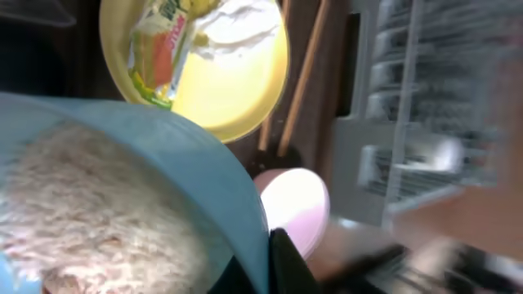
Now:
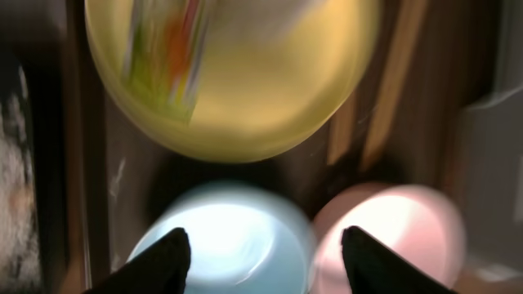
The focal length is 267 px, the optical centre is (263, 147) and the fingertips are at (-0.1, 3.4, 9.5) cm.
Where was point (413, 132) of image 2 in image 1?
[308, 131]
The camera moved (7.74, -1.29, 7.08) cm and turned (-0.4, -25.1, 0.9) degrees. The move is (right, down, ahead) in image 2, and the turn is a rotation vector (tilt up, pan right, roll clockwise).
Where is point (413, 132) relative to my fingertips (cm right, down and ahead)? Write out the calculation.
Match in image 1: (308, 131)
Lens distortion: small
With the camera's turn undone = (308, 131) rotated by (0.4, 25.1, -0.9) degrees = (447, 124)
Shift in x = 447 - 413 = 34 px
Pixels from centre = 447 - 263 = 184 px
Depth = (focal length * move right - pixels from centre * move ahead) / shift = (267 * 7.74 - 184 * 7.08) / 34 = (2066.58 - 1302.72) / 34 = 763.86 / 34 = 22.5 cm
Right of the camera ~ 12.8 cm
Down from the camera ~ -1.3 cm
Offset = (right, down, depth) - fingertips = (12.8, -1.3, 22.5) - (-0.1, 3.4, 9.5) = (12.9, -4.7, 13.0) cm
Between the fingers? no
